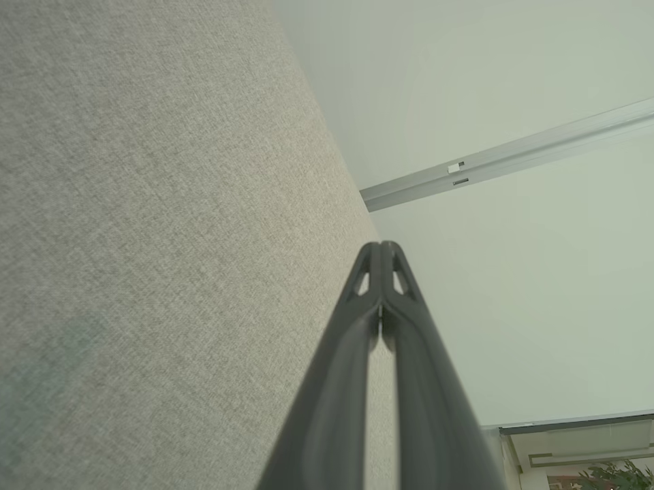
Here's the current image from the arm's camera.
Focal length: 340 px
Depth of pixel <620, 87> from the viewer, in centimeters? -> 50.0 centimeters.
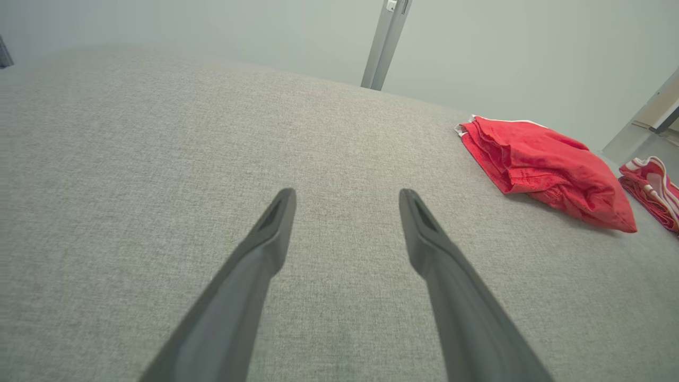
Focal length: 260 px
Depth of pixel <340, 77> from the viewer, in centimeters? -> 74.3 centimeters.
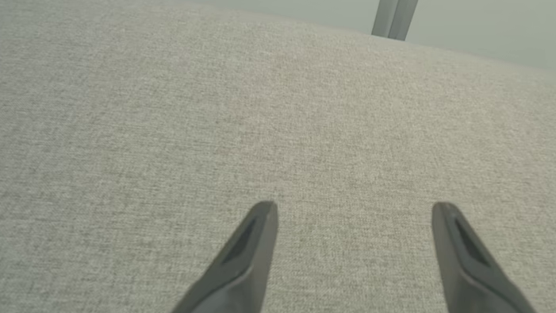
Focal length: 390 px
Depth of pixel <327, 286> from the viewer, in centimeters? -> 15.3 centimeters.
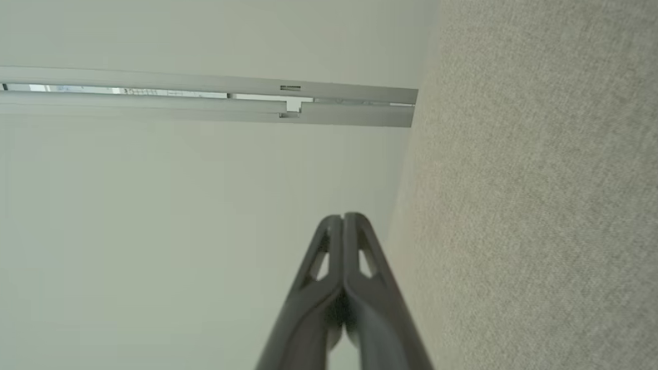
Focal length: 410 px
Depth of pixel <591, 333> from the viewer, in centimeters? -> 16.3 centimeters.
